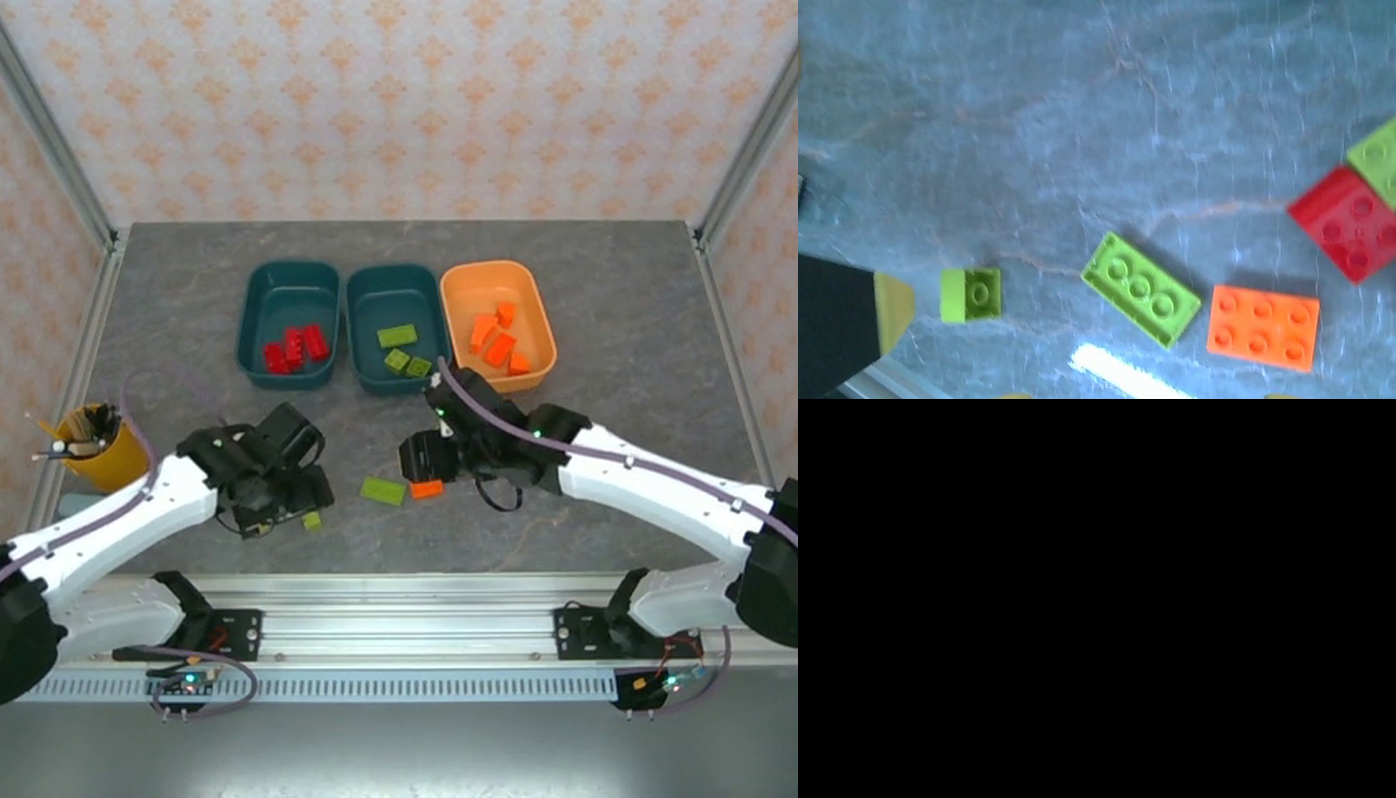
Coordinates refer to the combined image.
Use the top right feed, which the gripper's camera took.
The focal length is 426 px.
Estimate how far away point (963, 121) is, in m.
0.295
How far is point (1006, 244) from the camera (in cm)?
27.7
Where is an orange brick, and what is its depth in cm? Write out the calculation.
Location: (1263, 326)
Edges: (1211, 320), (1316, 335)
Apparent size = √((1316 − 1211)² + (335 − 320)²) = 106 px
Physical size ≈ 4.7 cm
Distance from the camera = focal length × physical size / apparent size = 426 × 4.7 / 106 = 18.9 cm
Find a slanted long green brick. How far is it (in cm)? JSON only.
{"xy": [1144, 288], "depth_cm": 22.9}
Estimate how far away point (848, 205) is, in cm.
34.0
